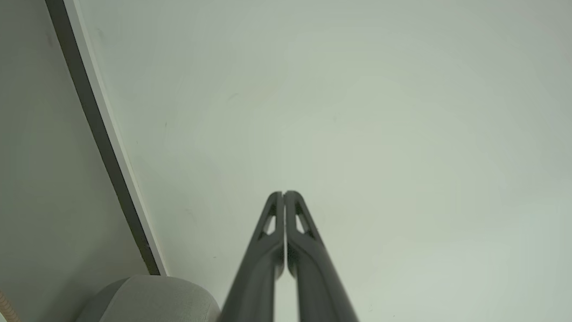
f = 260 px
I'm wondering how far point <455, 23> is from point <359, 273>. Use meters. Round it.
0.77 m

Measure point <512, 104> to point <129, 271>, straight line. Use meters. Round it.
1.16 m

Tell me if point <6, 171> is beyond 0.2 m from the camera. Reply YES or NO.
YES

Estimate depth: point <359, 273>. Use meters. Round it.
0.91 m

Which is more close to camera, point <161, 105> or point <129, 271>?
point <161, 105>

Let me know the depth of point <512, 104>. Use meters. Round it.
0.62 m

